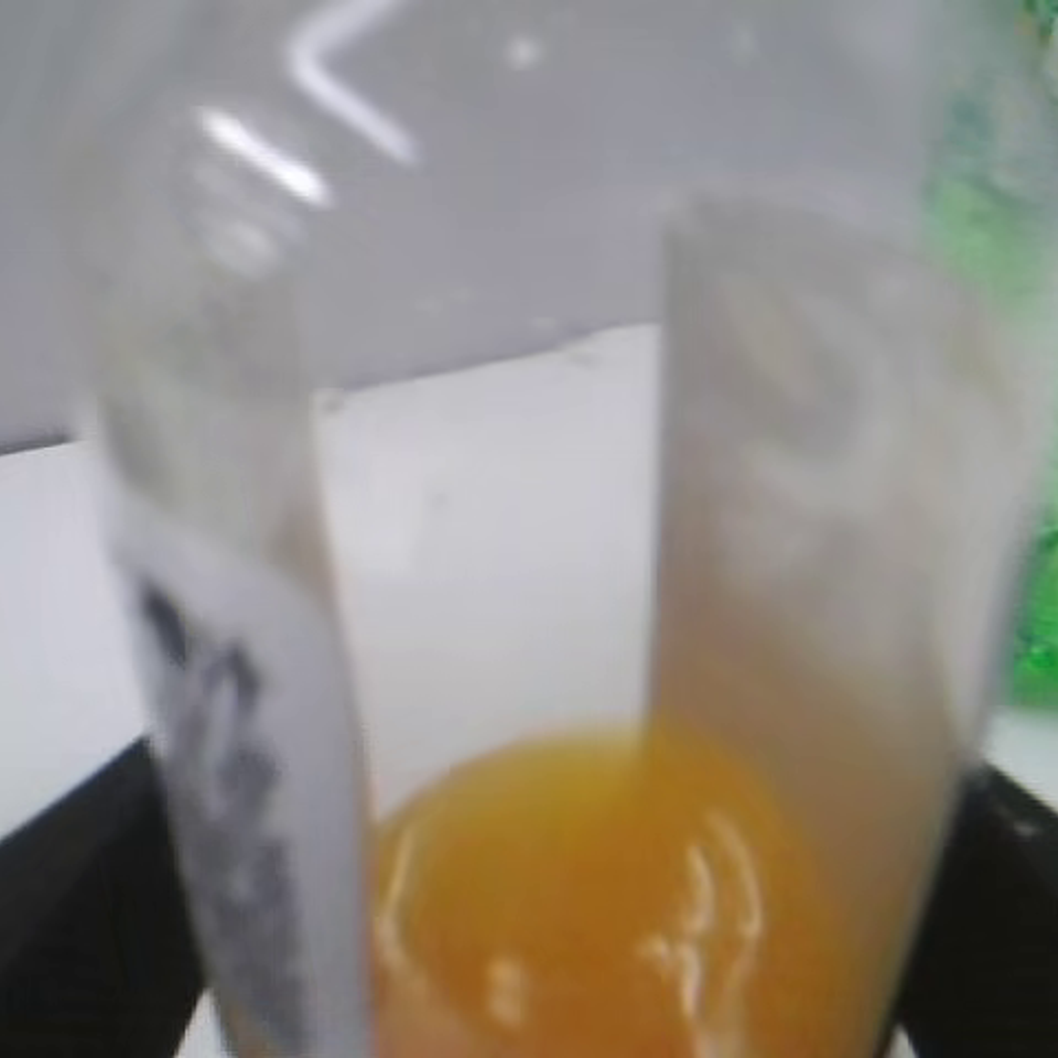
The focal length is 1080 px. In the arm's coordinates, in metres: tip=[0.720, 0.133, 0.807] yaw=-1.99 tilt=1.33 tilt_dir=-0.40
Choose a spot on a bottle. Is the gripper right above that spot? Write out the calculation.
Bottle: at (565, 554)
Going straight down, the gripper lands at: (555, 1014)
Offset right in the picture ≈ 0.004 m
Offset up in the picture ≈ 0.117 m
Picture right, in the arm's axes = (cos(yaw), sin(yaw)) = (cos(-1.99), sin(-1.99)) = (-0.407, -0.913)
Picture up, in the arm's axes = (-sin(yaw), cos(yaw)) = (0.913, -0.407)
Move = offset right × picture right + offset up × picture up = 0.004 × (-0.407, -0.913) + 0.117 × (0.913, -0.407) = (0.105, -0.051) m
New position = tip + move = (0.720, 0.133) + (0.105, -0.051) = (0.825, 0.082) m
Length of the move = √(0.105² + (-0.051)²) = 0.117 m
Lined up (within 0.02 m)? 0.117 ≥ 0.02, so no
